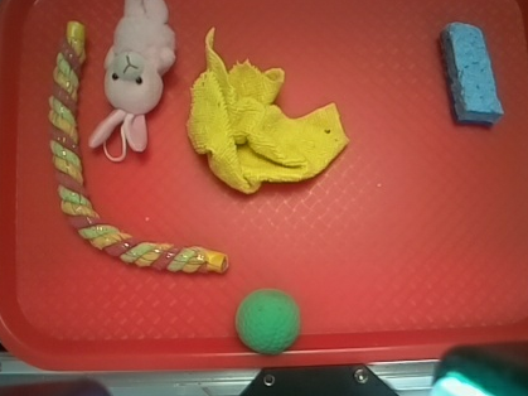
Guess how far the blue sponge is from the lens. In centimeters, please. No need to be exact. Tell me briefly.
Seen from the camera, the blue sponge lies at a depth of 28 centimetres.
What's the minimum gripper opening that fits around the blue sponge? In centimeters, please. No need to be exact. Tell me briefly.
The blue sponge is approximately 3 centimetres in width.
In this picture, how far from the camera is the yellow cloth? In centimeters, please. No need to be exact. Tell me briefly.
From where the picture was taken, the yellow cloth is about 26 centimetres away.
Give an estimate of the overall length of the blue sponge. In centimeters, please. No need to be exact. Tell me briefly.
Measured along its longest side, the blue sponge is about 7 centimetres.
